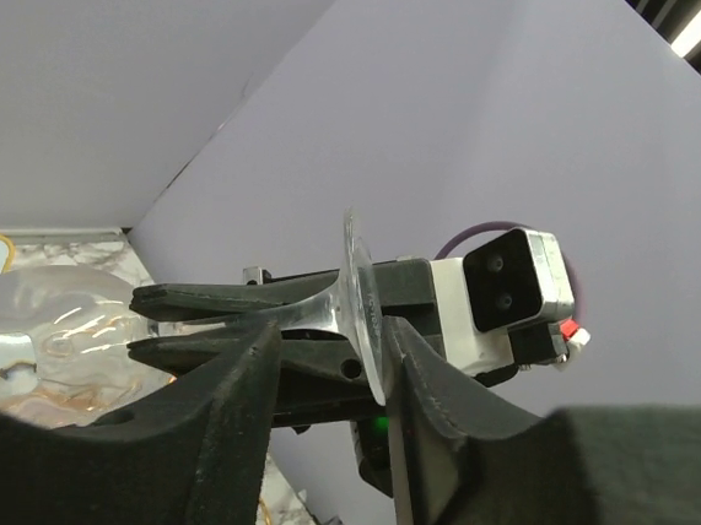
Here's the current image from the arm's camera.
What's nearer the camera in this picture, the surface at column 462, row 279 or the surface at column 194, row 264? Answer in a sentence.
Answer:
Looking at the surface at column 462, row 279 and the surface at column 194, row 264, what sits nearer the lens is the surface at column 462, row 279.
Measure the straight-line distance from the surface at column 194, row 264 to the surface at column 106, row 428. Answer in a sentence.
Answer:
The vector from the surface at column 194, row 264 to the surface at column 106, row 428 has a length of 0.998 m.
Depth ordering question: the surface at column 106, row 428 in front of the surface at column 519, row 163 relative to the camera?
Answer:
Yes.
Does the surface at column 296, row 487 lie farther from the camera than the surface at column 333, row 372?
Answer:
Yes.
